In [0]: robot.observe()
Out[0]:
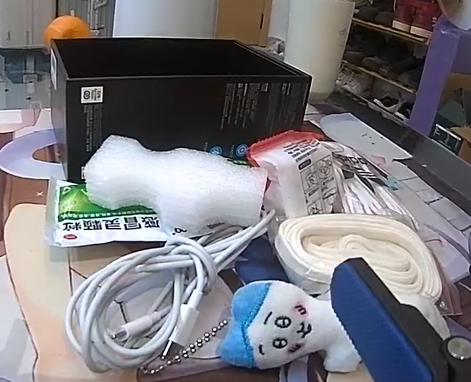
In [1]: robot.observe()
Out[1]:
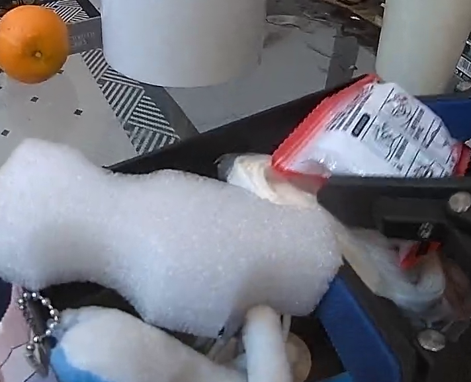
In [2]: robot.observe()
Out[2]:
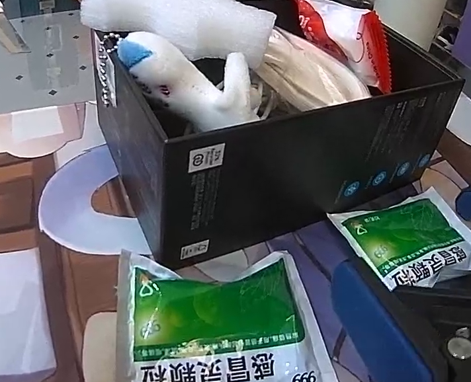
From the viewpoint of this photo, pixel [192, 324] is 14.8 centimetres away.
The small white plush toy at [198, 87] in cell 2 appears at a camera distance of 15.9 centimetres.
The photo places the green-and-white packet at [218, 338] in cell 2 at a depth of 14.8 centimetres.
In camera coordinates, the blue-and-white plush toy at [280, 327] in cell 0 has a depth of 15.0 centimetres.
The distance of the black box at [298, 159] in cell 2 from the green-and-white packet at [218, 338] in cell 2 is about 7.6 centimetres.
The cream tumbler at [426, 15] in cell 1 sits 25.9 centimetres from the camera.
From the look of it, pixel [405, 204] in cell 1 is 11.4 centimetres from the camera.
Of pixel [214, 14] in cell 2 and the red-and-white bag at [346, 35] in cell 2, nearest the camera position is pixel [214, 14] in cell 2.
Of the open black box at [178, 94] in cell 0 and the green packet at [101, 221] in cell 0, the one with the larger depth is the open black box.
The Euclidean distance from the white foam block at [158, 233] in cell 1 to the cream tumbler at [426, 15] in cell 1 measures 27.1 centimetres.
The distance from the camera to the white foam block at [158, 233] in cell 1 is 9.0 centimetres.
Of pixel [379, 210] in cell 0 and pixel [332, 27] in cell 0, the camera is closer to pixel [379, 210] in cell 0.
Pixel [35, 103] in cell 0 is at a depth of 35.6 centimetres.
